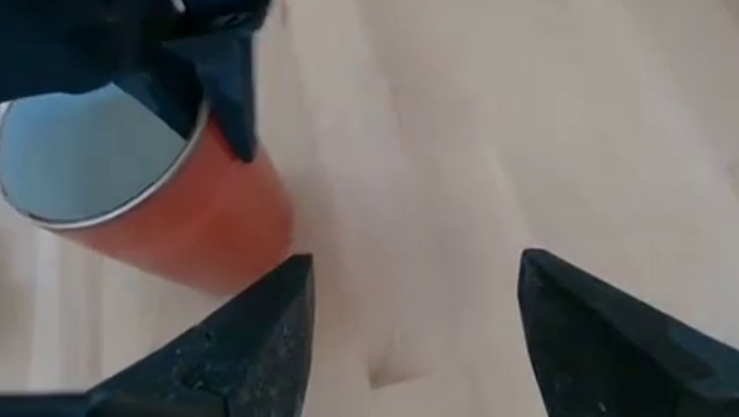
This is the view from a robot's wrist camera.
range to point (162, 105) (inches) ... 7.6
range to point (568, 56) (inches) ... 12.3
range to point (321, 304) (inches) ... 11.3
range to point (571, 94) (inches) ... 11.8
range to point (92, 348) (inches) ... 12.1
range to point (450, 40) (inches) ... 13.2
